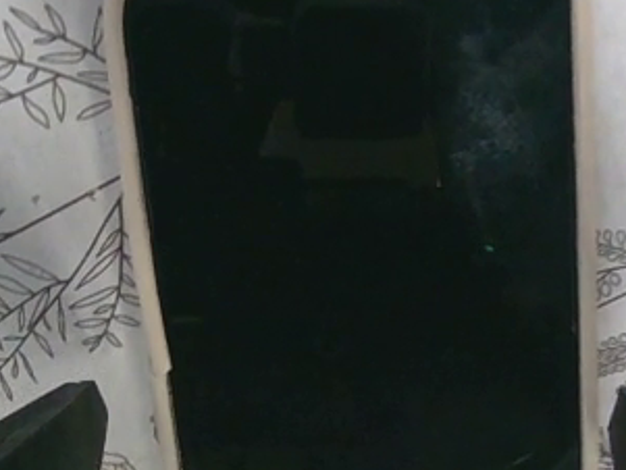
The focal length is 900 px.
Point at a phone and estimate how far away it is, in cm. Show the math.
Location: (348, 107)
Opposite edges: (152, 351), (591, 320)
Apparent size = √((591 − 152)² + (351 − 320)²) = 440 px
True size ≈ 7.4 cm
Depth = focal length × true size / apparent size = 900 × 7.4 / 440 = 15.1 cm
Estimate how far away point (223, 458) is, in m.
0.153
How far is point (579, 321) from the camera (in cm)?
15.1
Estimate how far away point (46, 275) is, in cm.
15.6
